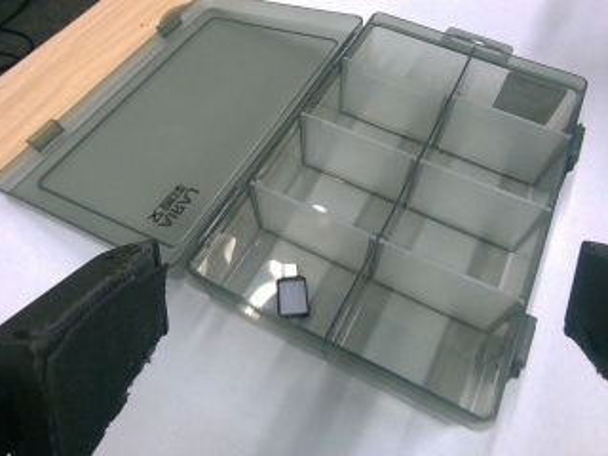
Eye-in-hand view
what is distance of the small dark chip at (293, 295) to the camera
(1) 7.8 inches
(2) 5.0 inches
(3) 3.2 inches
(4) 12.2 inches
1
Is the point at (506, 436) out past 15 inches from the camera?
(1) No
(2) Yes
1
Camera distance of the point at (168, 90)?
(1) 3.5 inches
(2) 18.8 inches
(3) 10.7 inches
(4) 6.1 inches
3
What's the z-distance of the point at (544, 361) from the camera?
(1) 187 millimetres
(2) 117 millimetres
1
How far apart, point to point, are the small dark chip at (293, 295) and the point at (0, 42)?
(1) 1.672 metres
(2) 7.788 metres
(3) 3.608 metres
1
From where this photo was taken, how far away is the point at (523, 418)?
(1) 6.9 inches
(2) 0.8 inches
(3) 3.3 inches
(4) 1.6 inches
1
